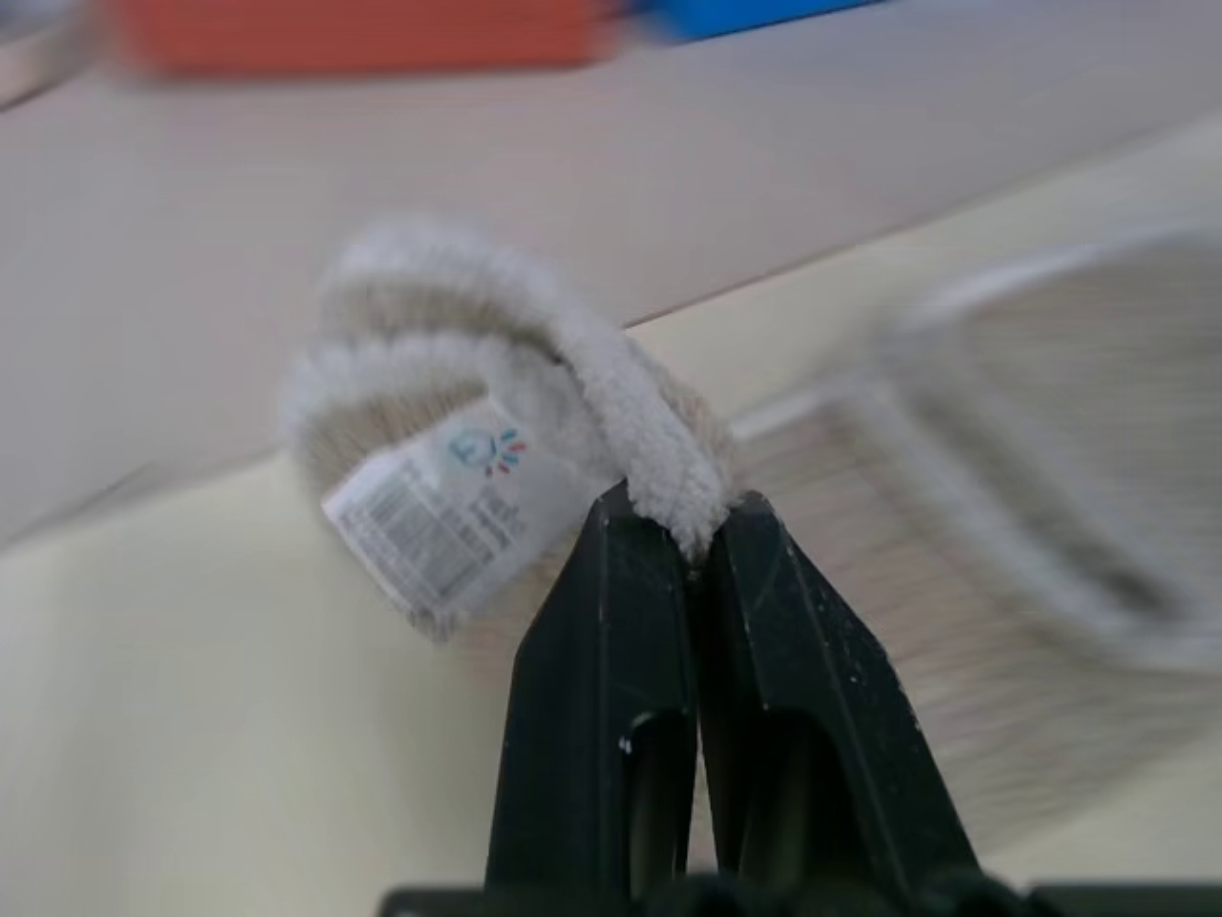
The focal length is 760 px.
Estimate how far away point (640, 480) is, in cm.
8.2
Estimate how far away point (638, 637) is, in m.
0.06
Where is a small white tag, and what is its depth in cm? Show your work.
Location: (443, 512)
Opposite edges: (404, 442), (515, 573)
Span in pixels = √((515 − 404)² + (573 − 442)²) = 172 px
Actual span ≈ 2.7 cm
Depth = focal length × actual span / span in pixels = 760 × 2.7 / 172 = 11.9 cm
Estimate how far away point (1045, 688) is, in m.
0.16
